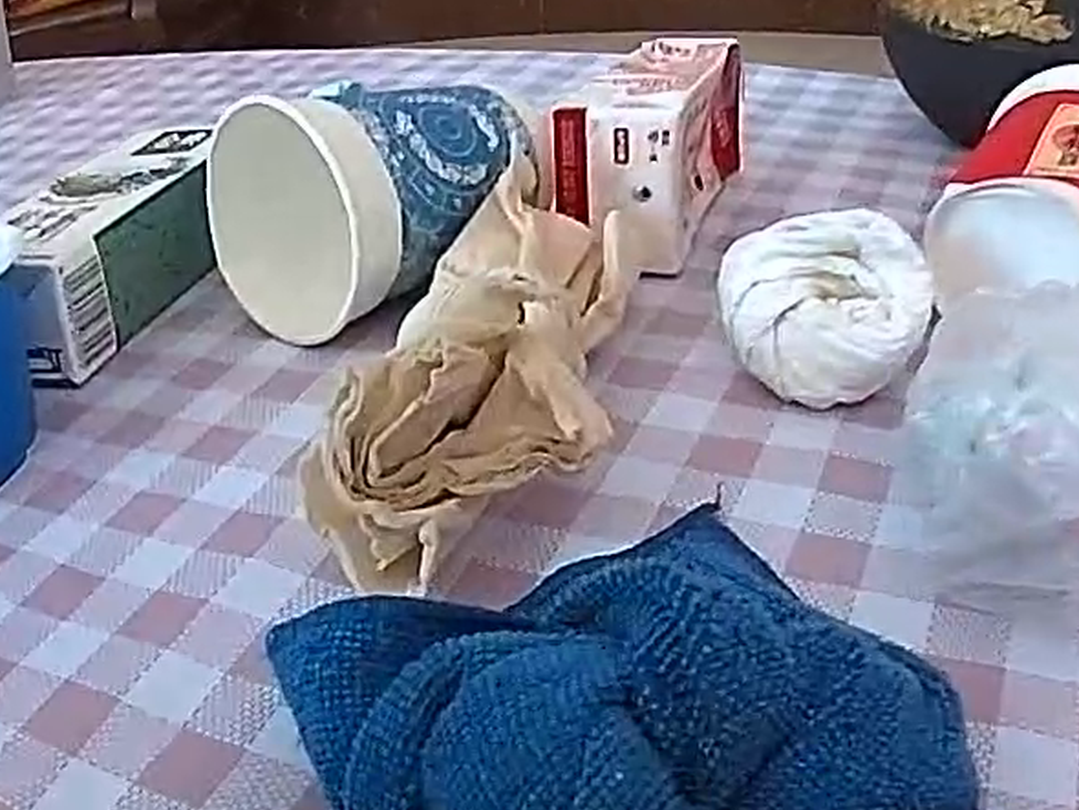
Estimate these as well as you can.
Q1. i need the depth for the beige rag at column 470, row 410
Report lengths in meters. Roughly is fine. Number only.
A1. 0.20

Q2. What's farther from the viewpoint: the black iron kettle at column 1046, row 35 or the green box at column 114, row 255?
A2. black iron kettle

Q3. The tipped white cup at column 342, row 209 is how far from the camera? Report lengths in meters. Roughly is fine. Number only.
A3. 0.26

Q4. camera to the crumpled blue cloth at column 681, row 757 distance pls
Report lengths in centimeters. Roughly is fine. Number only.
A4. 13

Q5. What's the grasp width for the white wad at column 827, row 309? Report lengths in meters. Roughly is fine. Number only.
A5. 0.05

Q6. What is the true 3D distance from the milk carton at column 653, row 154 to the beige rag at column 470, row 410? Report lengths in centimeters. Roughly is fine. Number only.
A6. 13

